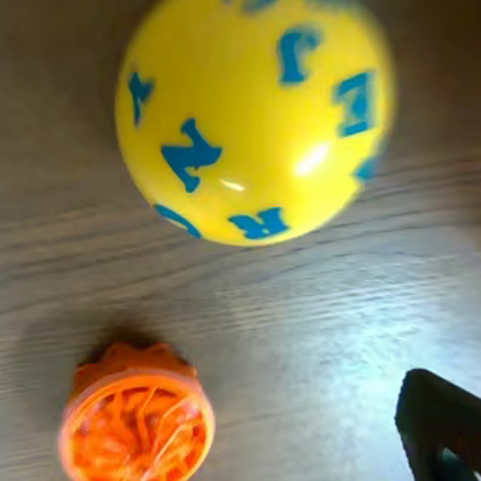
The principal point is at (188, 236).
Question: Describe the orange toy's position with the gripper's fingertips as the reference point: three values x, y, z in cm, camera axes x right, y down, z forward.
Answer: [-1.6, 2.7, 5.1]

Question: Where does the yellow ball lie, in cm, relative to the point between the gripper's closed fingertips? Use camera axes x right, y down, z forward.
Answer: [1.4, -5.9, -1.0]

